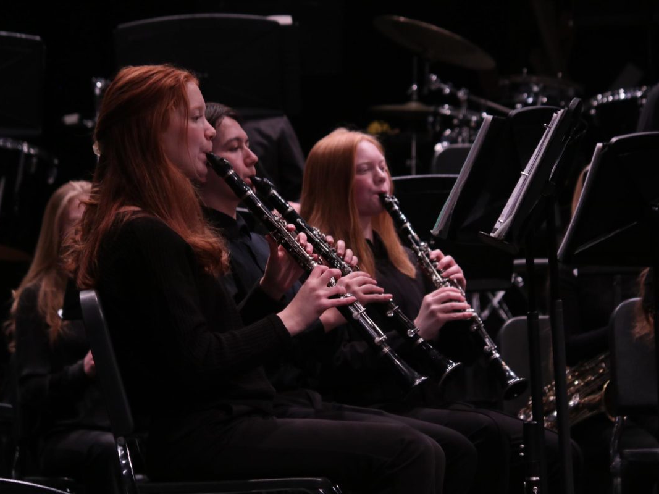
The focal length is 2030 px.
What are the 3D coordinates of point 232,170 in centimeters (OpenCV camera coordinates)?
(-25, -19, 514)

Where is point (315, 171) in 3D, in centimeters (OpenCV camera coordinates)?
(-4, -25, 672)

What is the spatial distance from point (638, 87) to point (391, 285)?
6566mm

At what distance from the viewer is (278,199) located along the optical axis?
17.9ft

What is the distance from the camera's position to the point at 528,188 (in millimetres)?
4417

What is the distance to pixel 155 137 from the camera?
14.7ft

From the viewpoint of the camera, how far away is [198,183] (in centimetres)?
507

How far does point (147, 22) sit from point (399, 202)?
78.2 inches

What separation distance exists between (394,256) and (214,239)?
222cm

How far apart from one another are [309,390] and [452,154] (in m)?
3.36

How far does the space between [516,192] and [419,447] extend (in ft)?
2.03

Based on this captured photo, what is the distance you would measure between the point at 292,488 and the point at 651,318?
2228mm

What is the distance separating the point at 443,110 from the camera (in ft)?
37.8

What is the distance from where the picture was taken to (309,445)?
4160mm

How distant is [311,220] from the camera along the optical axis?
6.63 meters

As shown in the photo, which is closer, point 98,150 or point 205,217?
point 98,150

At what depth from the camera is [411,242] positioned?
6291 millimetres

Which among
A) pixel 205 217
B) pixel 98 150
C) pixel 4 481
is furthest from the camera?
pixel 205 217

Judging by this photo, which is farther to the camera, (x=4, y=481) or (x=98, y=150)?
(x=98, y=150)

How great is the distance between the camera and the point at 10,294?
38.6ft

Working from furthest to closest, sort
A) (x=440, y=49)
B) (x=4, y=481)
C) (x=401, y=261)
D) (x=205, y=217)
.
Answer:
(x=440, y=49) > (x=401, y=261) > (x=205, y=217) > (x=4, y=481)

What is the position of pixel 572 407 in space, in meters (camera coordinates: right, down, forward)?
(0.85, 0.56, 7.13)

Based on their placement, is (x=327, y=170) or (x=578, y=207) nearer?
(x=578, y=207)
